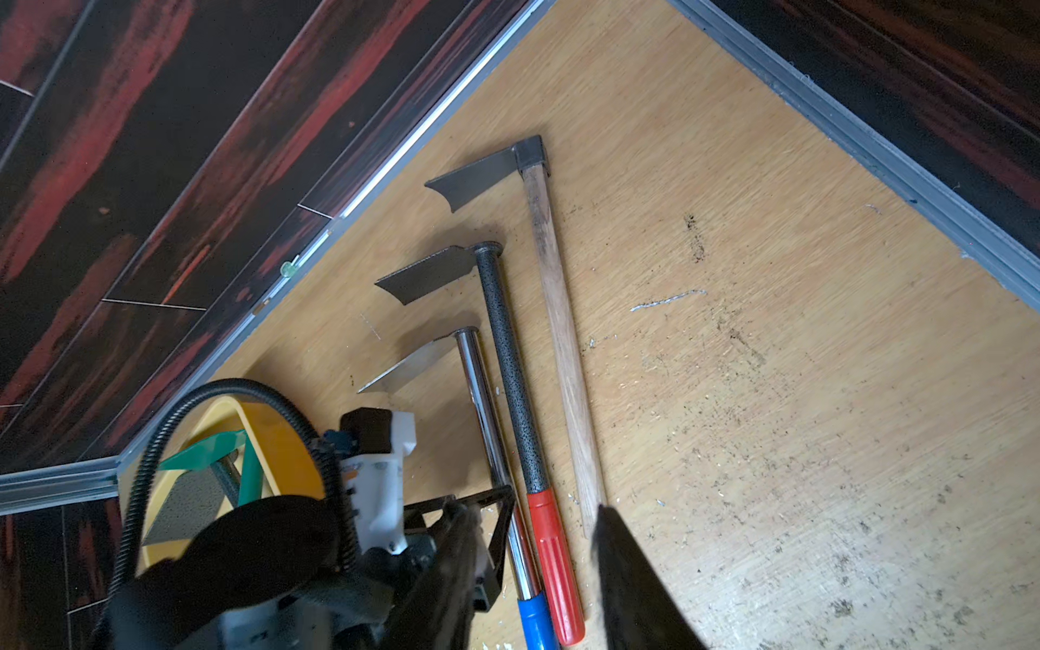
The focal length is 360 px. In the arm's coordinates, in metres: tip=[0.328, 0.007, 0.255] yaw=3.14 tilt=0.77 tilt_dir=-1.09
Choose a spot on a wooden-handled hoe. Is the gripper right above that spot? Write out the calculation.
Wooden-handled hoe: at (560, 316)
Spot straight below the gripper: (645, 440)
Offset right in the image ≈ -0.067 m
Offset up in the image ≈ 0.105 m
Image right, in the arm's axes = (cos(yaw), sin(yaw)) = (cos(3.14), sin(3.14)) = (-1.000, 0.002)
Image up, in the arm's axes = (-sin(yaw), cos(yaw)) = (-0.002, -1.000)
Move = offset right × image right + offset up × image up = -0.067 × (-1.000, 0.002) + 0.105 × (-0.002, -1.000) = (0.067, -0.105) m
Goal = tip + move = (0.328, 0.007) + (0.067, -0.105) = (0.395, -0.098) m
Length of the move = √(0.067² + (-0.105)²) = 0.125 m
Lined up (within 0.02 m)? 0.125 ≥ 0.02, so no
